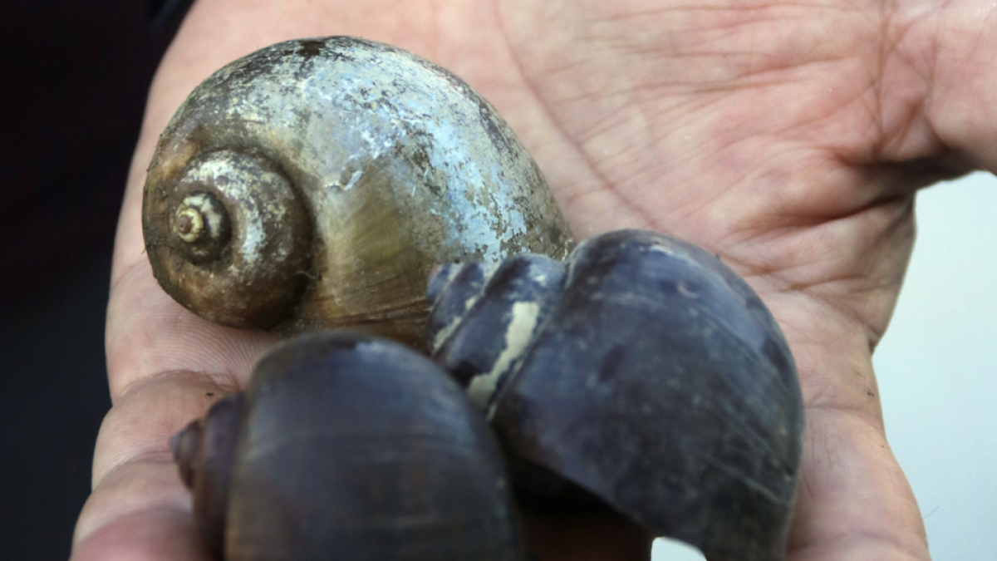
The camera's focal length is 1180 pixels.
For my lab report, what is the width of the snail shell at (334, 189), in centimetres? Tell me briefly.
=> The snail shell at (334, 189): about 4.9 cm.
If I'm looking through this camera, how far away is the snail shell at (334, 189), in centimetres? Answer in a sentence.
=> I'd say 14.2 cm.
